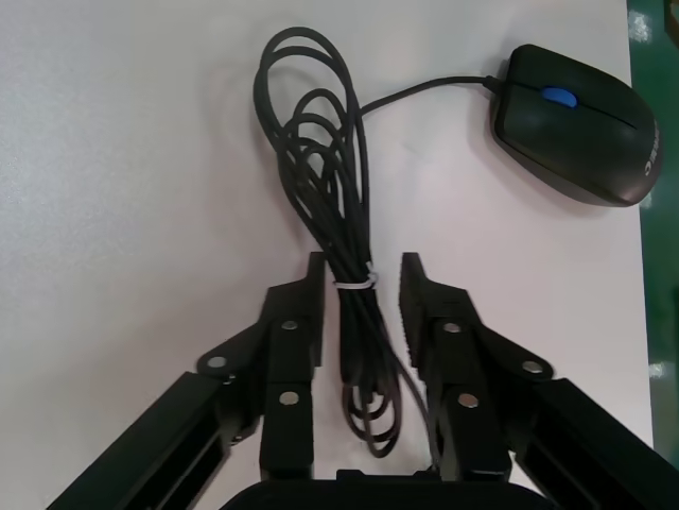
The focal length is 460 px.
The spot at column 34, row 295 has a depth from the camera of 16 cm.
Looking at the spot at column 533, row 196 and the spot at column 127, row 82, the one further back is the spot at column 533, row 196.
Taking depth into account, the spot at column 533, row 196 and the spot at column 400, row 106 are 9 cm apart.
The spot at column 451, row 141 sits 22 cm from the camera.
Looking through the camera, the spot at column 428, row 201 is about 22 cm away.
Looking through the camera, the spot at column 405, row 126 is about 22 cm away.
